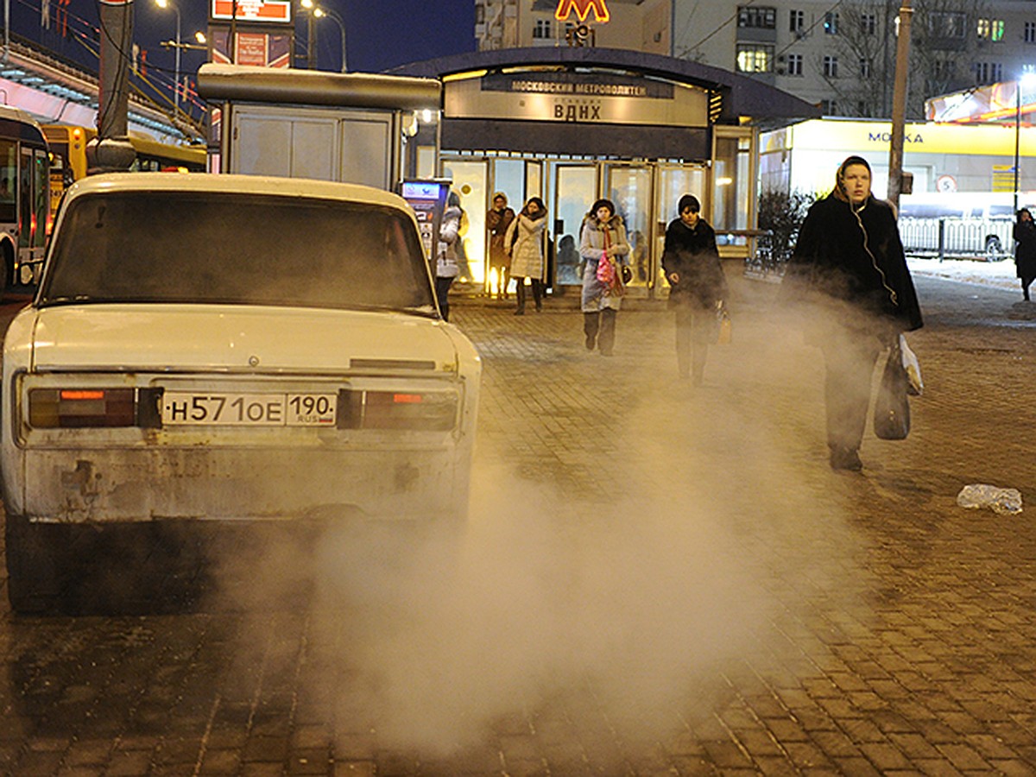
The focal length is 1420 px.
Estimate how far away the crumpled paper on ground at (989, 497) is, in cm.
800.0
